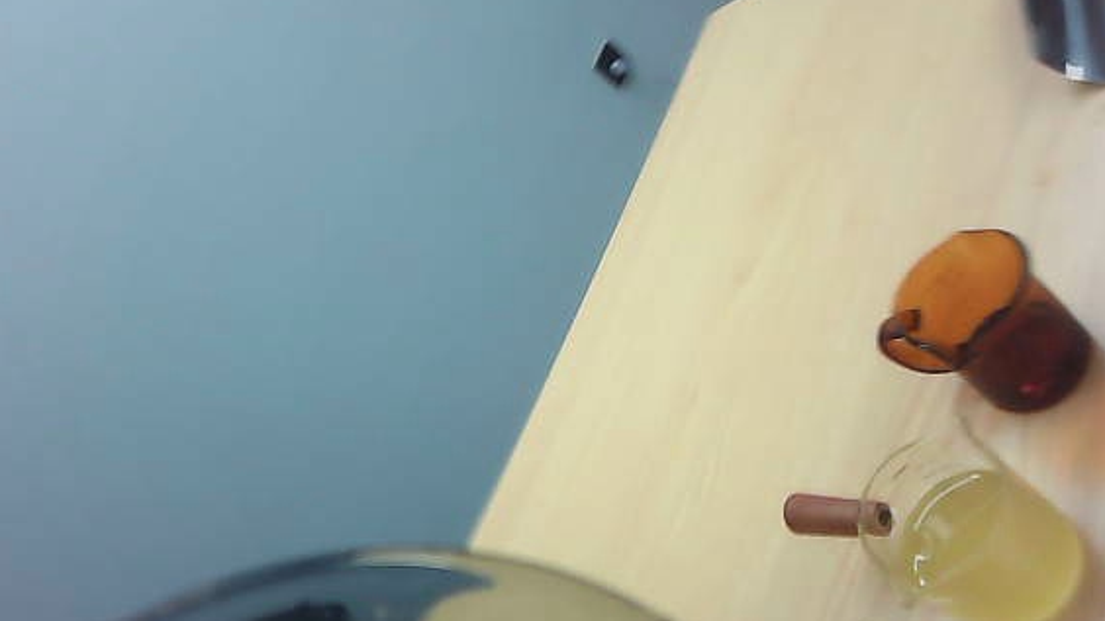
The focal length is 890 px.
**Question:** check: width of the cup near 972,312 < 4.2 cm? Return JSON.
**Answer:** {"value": false}

